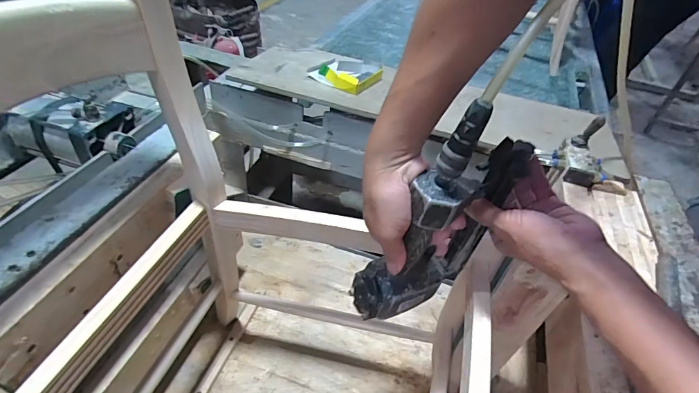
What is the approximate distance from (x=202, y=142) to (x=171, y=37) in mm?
135

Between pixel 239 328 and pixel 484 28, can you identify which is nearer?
pixel 484 28

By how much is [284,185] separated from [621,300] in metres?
1.04

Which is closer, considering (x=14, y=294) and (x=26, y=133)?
(x=14, y=294)

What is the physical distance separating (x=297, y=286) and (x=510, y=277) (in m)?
0.57

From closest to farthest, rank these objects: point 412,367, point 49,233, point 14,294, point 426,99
point 426,99
point 14,294
point 49,233
point 412,367

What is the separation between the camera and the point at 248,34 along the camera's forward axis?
2195 millimetres

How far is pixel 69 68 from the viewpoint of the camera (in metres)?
0.37

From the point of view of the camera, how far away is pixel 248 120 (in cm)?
90.1

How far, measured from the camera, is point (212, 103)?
2.936 ft

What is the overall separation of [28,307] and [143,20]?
32.6cm

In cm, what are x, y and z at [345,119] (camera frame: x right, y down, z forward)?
(-0.8, -16.4, 81.9)

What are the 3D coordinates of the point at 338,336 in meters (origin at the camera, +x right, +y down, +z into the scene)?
(-0.024, 0.316, 0.872)

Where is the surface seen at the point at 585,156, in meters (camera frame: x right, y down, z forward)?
(0.401, -0.068, 0.658)

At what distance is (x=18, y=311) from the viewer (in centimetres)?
40.3

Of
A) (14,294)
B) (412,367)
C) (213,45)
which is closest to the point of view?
(14,294)

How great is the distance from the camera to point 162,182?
1.865 ft

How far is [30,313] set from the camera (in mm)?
412

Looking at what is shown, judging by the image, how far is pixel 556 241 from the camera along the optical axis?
1.175 feet

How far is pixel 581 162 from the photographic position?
64.3cm

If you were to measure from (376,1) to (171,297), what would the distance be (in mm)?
1426

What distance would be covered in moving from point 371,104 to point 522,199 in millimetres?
425

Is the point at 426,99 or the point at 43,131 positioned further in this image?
the point at 43,131
